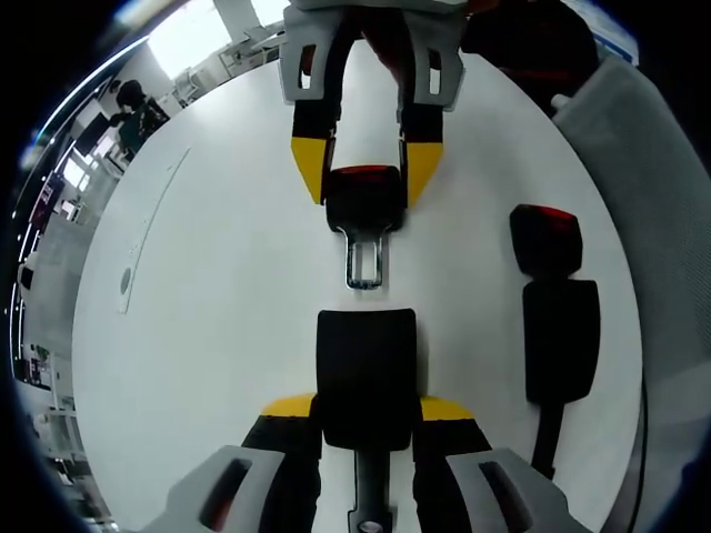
Estimate, in the real 3D scene, the distance from the spot at (172, 370) to the spot at (459, 101). In mm, please. Write numbers in words. Answer: four hundred twenty-six millimetres
In this image, which is closer: the spot at (214, 269) or the spot at (261, 422)? Answer: the spot at (261, 422)
The spot at (172, 370) farther than the spot at (379, 365) by? In mm, please. Write numbers in words. Answer: forty-eight millimetres
